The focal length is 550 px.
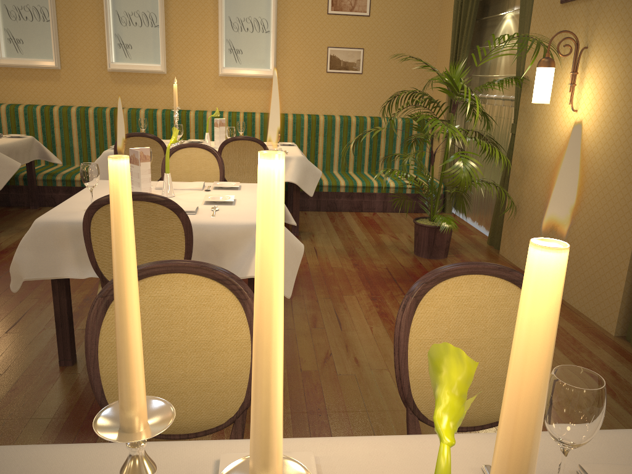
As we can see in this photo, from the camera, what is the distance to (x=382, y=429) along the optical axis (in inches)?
90.7

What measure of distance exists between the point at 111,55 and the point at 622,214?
5.49m

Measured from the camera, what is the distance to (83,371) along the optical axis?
266 centimetres

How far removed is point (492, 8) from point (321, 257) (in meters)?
3.26

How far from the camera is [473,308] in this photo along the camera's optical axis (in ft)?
4.70

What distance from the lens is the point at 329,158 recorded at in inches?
262

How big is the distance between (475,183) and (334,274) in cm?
130

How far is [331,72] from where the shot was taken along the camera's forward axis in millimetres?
6562

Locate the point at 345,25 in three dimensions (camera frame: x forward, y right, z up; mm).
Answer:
(6438, 345, 2486)

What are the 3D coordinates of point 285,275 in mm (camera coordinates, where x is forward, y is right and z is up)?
(2603, -145, -183)

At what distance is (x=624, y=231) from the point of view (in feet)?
10.5

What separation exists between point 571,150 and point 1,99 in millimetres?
7285

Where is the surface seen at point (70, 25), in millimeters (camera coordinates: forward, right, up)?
(6152, -2757, 2376)

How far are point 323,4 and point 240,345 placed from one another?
5.81m

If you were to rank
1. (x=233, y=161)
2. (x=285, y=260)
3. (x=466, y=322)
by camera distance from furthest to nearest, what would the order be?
(x=233, y=161), (x=285, y=260), (x=466, y=322)

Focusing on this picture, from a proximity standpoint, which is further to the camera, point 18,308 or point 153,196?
point 18,308

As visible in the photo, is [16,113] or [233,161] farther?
[16,113]

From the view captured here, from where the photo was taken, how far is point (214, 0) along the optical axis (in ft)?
20.4

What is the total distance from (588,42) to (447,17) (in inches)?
118

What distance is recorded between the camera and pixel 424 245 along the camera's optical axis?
461 cm

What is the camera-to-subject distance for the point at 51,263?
2.47 m

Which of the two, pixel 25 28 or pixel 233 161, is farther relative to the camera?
pixel 25 28

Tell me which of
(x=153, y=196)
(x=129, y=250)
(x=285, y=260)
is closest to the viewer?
(x=129, y=250)
